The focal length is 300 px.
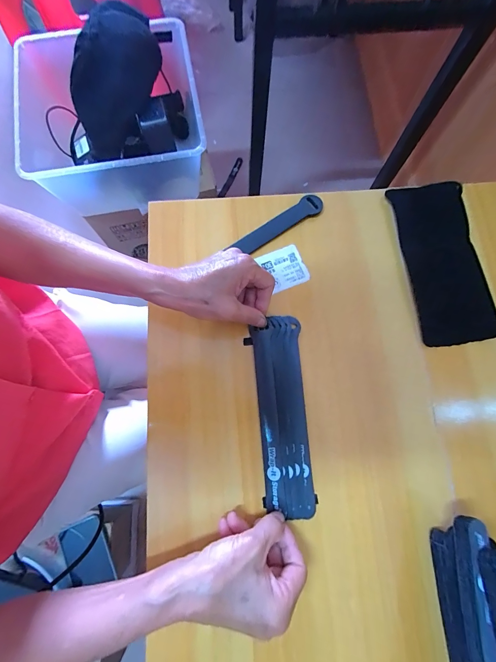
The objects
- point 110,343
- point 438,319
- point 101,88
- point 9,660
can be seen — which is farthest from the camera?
point 101,88

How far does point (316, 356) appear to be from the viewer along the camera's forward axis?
330mm

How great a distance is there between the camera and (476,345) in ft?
1.114

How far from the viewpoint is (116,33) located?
0.450m

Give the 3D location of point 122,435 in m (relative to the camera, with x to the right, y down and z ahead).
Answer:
(-0.155, 0.129, 0.371)

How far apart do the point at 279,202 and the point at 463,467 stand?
1.131 feet

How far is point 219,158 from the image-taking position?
40.63 inches

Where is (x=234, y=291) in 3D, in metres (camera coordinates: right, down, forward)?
(-0.014, -0.038, 0.294)

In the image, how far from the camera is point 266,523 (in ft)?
0.854

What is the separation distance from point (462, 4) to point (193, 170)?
445 mm

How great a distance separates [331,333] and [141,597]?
0.279 m

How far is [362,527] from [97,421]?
33.3 cm

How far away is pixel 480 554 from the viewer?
246 millimetres

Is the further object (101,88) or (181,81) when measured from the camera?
(181,81)

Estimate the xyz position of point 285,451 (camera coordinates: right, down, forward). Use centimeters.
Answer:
(3.7, 11.9, 30.4)

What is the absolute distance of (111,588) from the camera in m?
0.239

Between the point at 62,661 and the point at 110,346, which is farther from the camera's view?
the point at 110,346

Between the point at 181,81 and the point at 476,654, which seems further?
the point at 181,81

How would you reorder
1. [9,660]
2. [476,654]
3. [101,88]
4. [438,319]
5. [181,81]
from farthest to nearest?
[181,81] → [101,88] → [438,319] → [476,654] → [9,660]

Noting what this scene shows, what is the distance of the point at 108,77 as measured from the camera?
1.569 ft

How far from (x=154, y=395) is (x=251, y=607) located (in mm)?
191

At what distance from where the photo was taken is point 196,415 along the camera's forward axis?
1.025 ft

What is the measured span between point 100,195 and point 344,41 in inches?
30.92
